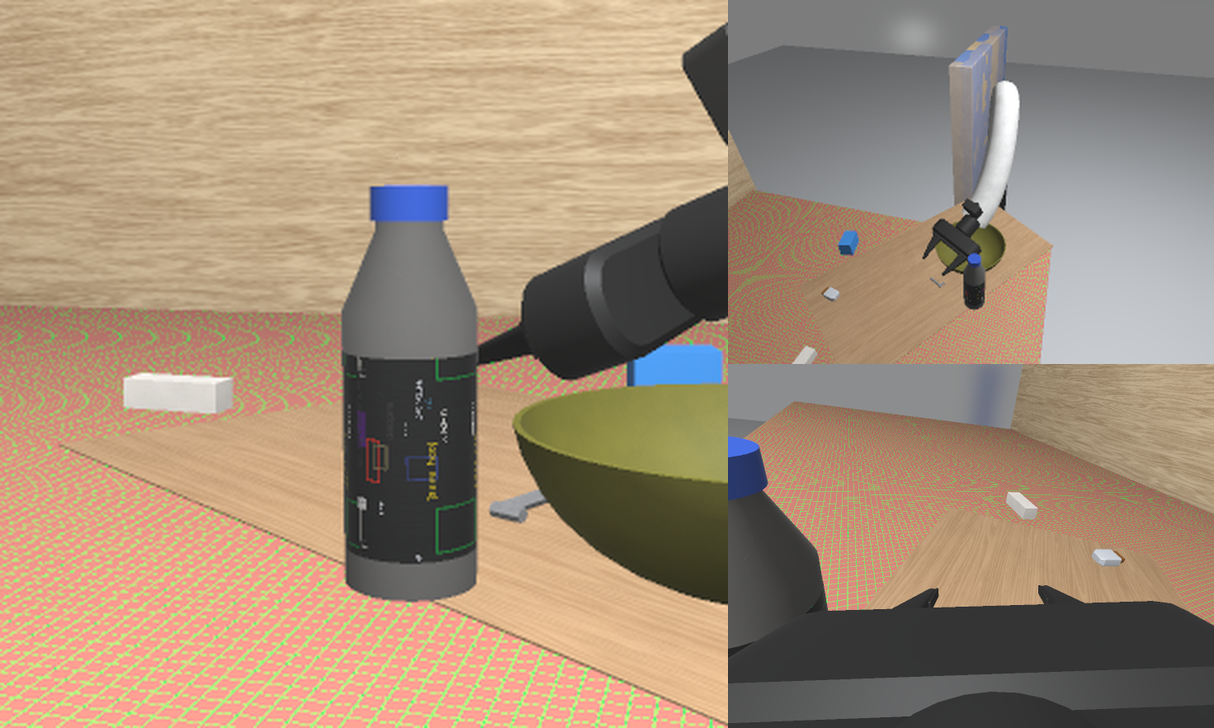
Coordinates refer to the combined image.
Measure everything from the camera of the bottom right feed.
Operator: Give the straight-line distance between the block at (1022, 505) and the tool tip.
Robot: Approximately 31.4cm.
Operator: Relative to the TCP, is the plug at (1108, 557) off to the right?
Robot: Yep
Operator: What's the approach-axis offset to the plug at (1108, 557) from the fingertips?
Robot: About 19.7cm, forward only.
